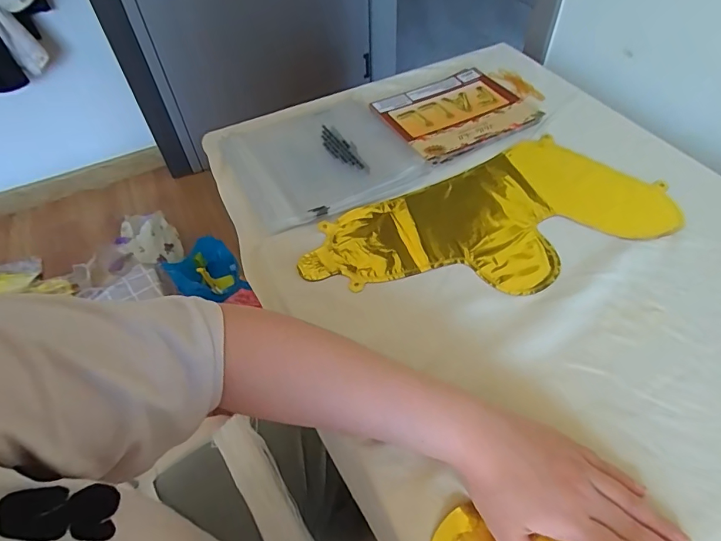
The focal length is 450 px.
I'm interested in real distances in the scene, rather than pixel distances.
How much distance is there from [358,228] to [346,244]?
2.7 cm

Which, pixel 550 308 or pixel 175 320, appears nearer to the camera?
pixel 175 320

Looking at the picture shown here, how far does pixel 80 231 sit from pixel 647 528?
2.027 metres

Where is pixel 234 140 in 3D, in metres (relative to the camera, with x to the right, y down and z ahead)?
(-0.180, -0.187, 0.640)

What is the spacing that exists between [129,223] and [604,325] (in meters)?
1.374

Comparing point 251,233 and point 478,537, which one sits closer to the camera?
point 478,537

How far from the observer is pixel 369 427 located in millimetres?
340

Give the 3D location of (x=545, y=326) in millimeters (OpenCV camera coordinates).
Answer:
(182, 55, 440)

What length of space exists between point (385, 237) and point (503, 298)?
149mm

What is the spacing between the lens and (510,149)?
0.615 meters

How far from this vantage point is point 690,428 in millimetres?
373

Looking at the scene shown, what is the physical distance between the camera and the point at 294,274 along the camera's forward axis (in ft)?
1.630

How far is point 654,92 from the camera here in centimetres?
78.9

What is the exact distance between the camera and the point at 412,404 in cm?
33.6

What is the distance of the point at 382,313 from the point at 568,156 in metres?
0.362

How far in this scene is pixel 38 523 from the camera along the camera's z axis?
0.224 meters

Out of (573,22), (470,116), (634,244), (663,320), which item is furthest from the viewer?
(573,22)

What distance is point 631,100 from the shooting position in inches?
32.29

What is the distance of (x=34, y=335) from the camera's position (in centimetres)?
25.5

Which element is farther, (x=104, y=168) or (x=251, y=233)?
(x=104, y=168)

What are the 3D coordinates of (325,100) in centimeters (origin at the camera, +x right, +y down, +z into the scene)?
(-5.6, -26.7, 70.2)

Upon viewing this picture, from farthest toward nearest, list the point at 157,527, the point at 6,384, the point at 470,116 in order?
the point at 470,116 > the point at 157,527 > the point at 6,384

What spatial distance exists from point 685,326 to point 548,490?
9.34 inches
